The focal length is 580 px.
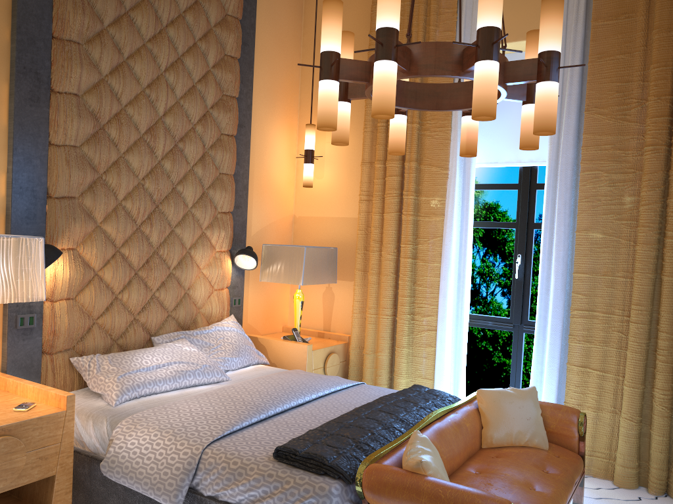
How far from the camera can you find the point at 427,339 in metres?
4.48

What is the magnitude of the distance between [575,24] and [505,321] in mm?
2174

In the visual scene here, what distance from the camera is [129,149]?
3660 millimetres

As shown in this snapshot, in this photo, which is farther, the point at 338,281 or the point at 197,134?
the point at 338,281

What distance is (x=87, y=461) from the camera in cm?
294

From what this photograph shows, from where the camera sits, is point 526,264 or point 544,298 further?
point 526,264

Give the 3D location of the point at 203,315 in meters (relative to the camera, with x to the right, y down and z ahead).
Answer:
(-0.99, 0.38, 4.32)

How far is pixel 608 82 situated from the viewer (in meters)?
3.79

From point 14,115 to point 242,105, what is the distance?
183 centimetres

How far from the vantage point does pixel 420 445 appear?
2.42m

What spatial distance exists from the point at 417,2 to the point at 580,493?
3.57m

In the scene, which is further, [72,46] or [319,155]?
[319,155]

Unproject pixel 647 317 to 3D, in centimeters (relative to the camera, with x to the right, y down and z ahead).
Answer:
(193, 33, 362)

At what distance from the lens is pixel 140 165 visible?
3711mm

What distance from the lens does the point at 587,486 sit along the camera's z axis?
3.69 metres

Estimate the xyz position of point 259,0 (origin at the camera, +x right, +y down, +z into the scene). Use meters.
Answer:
(-0.62, -2.14, 4.72)

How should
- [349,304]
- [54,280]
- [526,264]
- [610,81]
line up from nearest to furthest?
[54,280]
[610,81]
[526,264]
[349,304]

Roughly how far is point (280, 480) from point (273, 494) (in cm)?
6

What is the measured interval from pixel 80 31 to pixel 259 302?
2.48 meters

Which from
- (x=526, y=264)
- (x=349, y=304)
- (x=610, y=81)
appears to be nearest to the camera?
(x=610, y=81)

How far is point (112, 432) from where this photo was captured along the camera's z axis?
9.52 ft

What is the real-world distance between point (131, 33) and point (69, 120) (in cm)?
73

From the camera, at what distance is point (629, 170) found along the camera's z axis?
374 cm
